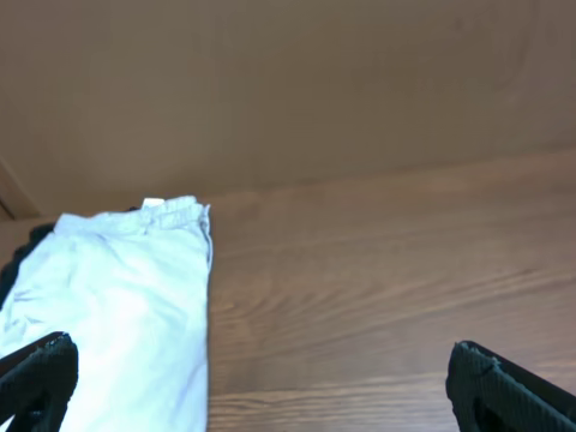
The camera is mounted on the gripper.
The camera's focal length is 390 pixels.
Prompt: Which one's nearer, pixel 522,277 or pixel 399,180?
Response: Pixel 522,277

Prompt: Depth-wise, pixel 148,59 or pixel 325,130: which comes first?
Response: Pixel 148,59

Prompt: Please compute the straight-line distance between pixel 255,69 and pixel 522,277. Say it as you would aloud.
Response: Forty-four centimetres

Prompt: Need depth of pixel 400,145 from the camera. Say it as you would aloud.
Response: Sixty-six centimetres

